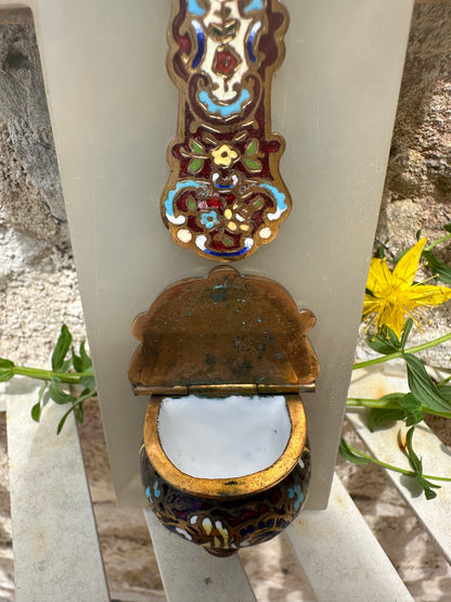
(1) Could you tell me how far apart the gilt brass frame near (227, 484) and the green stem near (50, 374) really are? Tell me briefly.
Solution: That's roughly 9.9cm.
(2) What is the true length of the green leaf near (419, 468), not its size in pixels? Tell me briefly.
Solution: close to 2.2cm
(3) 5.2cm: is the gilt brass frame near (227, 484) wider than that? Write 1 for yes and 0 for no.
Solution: 0
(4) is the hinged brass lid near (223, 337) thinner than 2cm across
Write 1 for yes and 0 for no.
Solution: 0
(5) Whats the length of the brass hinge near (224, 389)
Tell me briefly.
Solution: Looks like 5.0cm.
